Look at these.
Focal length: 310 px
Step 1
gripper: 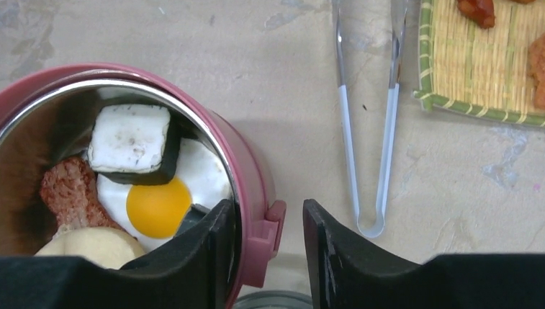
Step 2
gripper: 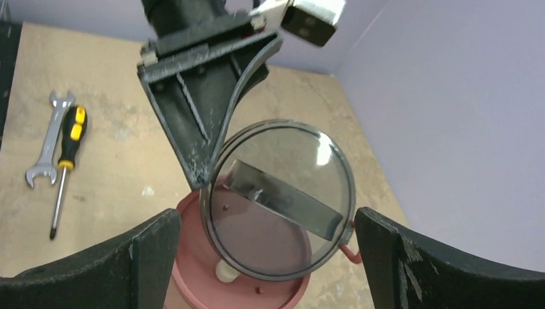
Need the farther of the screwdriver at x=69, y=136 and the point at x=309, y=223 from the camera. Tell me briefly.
Looks like the screwdriver at x=69, y=136.
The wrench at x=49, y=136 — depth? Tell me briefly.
It's about 0.442 m away.
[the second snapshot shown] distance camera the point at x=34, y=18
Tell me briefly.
Close to 0.559 m.
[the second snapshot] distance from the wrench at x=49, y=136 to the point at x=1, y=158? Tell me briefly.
Best guess: 0.061 m.
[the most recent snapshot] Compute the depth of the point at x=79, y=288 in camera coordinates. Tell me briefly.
It's 0.069 m away.
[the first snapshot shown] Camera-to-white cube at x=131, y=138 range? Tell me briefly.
0.165 m or so.
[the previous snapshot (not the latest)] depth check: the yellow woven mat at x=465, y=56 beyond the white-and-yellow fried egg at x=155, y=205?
yes
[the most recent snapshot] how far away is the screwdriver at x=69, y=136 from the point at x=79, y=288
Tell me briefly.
roughly 0.443 m
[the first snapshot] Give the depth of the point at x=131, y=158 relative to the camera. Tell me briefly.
Approximately 0.162 m.
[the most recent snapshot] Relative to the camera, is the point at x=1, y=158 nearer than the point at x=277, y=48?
no
